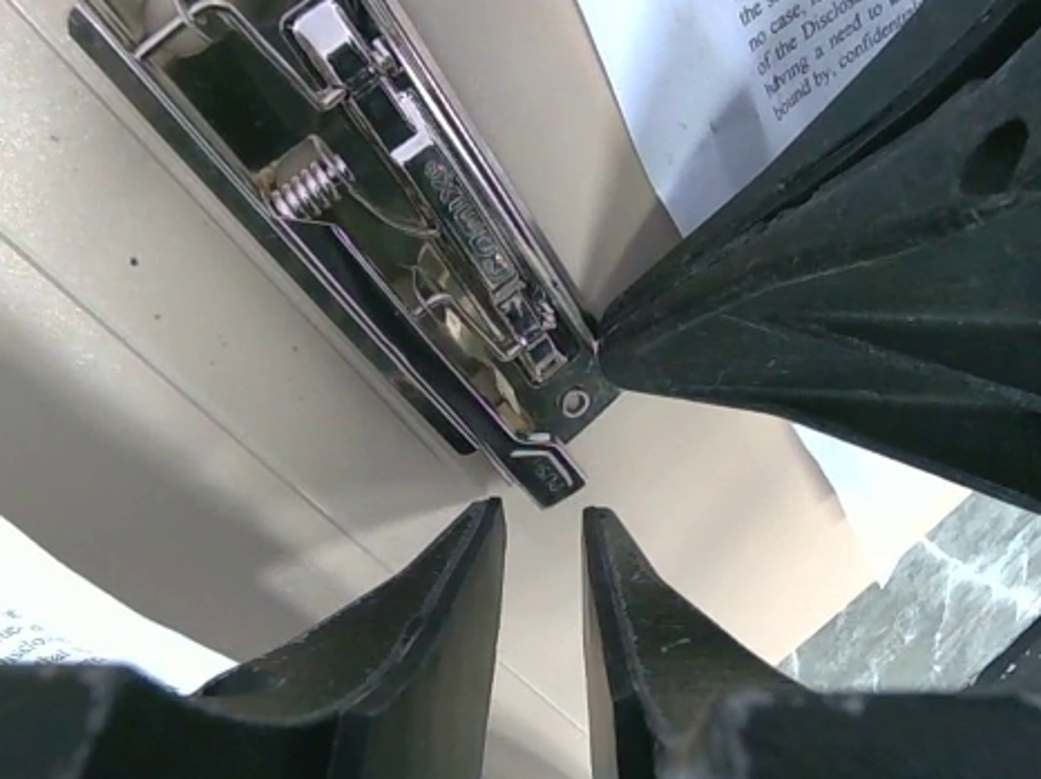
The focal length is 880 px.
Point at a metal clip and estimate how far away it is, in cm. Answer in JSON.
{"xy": [242, 23], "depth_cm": 10.3}
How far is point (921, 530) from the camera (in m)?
0.230
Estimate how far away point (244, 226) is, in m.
0.118
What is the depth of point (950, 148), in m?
0.094
